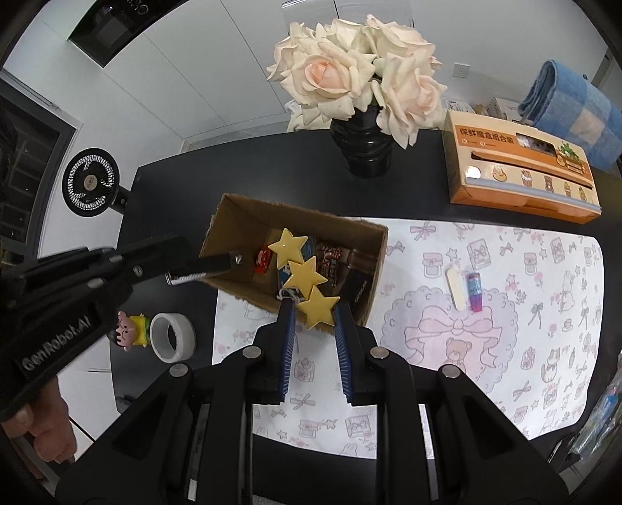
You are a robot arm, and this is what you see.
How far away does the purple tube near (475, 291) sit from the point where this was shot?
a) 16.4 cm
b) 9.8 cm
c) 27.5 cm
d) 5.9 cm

c

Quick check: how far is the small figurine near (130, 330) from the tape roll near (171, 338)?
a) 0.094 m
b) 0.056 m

a

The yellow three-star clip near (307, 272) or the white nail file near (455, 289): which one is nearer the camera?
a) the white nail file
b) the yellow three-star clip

b

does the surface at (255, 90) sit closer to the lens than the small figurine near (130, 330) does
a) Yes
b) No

b

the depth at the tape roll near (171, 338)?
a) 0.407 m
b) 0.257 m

a

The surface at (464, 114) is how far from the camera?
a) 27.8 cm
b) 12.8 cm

a

